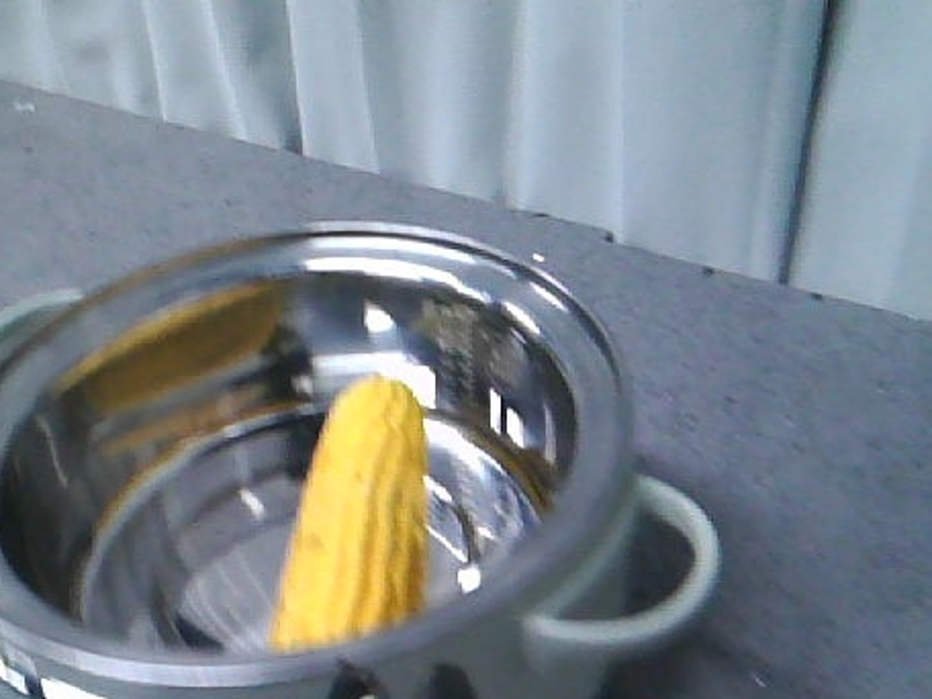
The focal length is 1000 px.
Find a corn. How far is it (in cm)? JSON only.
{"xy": [354, 563], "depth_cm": 34.7}
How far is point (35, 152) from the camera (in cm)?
83.9
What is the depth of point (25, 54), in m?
0.92
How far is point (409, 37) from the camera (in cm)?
66.0
